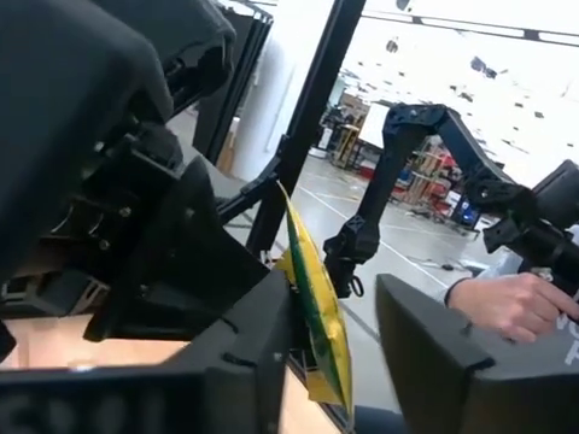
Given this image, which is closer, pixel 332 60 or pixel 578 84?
pixel 332 60

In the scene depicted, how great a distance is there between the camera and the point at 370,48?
442.0 cm

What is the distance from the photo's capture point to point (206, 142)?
381.6cm

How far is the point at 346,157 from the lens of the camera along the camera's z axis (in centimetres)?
462.0

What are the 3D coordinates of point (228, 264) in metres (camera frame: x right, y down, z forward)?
(-0.020, 0.016, 0.129)

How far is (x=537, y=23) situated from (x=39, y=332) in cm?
423.6

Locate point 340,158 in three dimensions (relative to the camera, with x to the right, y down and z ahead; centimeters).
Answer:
(61.7, -69.7, 466.2)

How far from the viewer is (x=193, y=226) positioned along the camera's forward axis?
0.12 m

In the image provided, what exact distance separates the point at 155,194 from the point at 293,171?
1.553ft

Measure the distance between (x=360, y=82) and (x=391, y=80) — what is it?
0.37 m

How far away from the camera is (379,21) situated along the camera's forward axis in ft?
14.18

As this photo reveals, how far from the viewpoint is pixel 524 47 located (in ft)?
11.53

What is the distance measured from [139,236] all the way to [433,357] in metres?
0.08

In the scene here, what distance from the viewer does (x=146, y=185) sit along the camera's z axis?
0.356 feet

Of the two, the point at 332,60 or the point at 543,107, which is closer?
the point at 332,60

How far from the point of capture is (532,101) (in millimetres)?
3593

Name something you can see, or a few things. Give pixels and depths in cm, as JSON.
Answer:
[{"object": "sachet", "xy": [322, 316], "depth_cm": 9.5}]

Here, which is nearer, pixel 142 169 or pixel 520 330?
pixel 142 169
